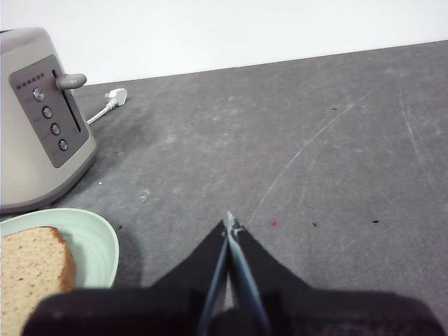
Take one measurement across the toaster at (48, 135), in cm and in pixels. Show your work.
True span ~ 19.4 cm
Edge pixels: (48, 36), (48, 204)
Apparent span = 204 - 36 = 168 px
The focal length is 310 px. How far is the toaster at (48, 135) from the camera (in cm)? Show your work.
Depth = focal length * true span / apparent span = 310 * 19.4 / 168 = 35.8 cm
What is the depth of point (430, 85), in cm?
49.9
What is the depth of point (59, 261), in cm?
27.0
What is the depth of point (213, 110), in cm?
55.8
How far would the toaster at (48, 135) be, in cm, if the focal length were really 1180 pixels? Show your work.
Depth = focal length * true span / apparent span = 1180 * 19.4 / 168 = 136.3 cm
